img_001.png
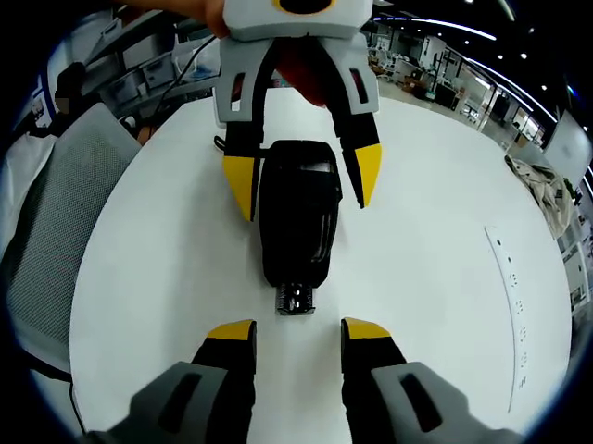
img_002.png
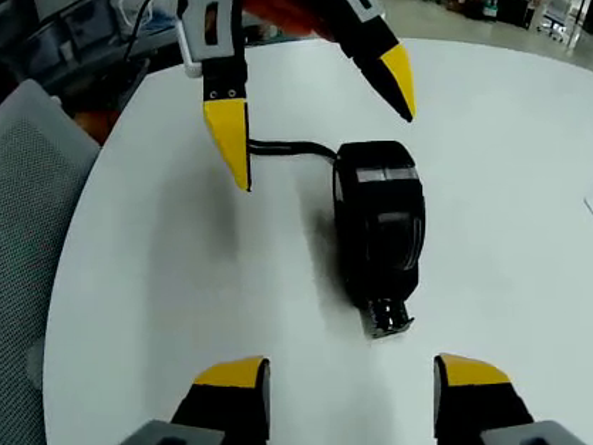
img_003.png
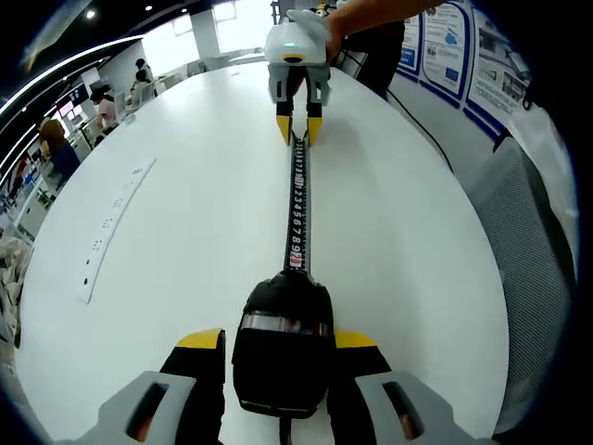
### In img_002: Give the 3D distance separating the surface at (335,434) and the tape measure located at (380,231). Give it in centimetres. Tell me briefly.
~12.4 cm

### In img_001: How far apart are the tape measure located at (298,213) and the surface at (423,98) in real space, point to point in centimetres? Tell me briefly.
Approximately 478.3 cm.

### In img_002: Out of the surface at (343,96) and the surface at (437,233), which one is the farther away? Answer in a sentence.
The surface at (343,96) is further away.

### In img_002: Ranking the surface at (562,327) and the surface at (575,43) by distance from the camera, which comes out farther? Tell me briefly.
Probably the surface at (575,43).

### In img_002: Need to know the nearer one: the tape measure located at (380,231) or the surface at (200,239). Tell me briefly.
The tape measure located at (380,231), I think.

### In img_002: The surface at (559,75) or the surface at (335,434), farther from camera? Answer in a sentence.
The surface at (559,75) is farther.

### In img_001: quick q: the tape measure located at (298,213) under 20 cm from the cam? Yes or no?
Yes

